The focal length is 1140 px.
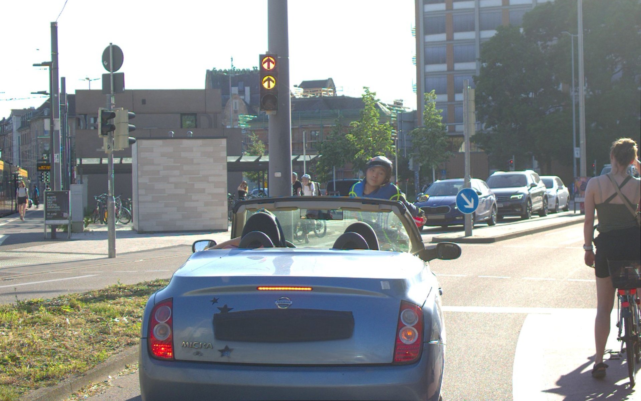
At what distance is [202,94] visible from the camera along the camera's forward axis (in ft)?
238

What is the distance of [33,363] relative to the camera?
28.1 ft

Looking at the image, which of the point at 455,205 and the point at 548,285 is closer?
the point at 548,285

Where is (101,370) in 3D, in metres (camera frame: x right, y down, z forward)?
(-1.58, 1.26, 8.35)

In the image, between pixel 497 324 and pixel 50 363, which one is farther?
pixel 497 324

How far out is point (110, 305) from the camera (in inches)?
487

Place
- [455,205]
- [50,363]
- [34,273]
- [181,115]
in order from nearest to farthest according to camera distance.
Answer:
[50,363] → [34,273] → [455,205] → [181,115]

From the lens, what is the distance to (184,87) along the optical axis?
237ft

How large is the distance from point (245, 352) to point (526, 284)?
11.3 meters

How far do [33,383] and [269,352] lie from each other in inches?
110

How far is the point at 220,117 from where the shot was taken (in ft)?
239

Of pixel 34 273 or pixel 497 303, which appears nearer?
pixel 497 303

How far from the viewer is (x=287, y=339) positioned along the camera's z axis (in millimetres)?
5793

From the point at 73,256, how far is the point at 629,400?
18299mm

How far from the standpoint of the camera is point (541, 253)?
22.8 metres

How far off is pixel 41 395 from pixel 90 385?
0.61 metres

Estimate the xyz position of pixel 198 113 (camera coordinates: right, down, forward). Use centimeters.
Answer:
(-763, -525, 7273)

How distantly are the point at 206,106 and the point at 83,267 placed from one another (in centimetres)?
5101

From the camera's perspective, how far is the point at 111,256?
24.7m

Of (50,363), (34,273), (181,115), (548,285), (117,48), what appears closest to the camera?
(50,363)

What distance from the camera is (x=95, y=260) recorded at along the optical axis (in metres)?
23.4

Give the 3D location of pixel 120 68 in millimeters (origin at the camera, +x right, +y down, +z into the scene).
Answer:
(-4269, -2749, 24633)

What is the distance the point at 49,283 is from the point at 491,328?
28.3ft
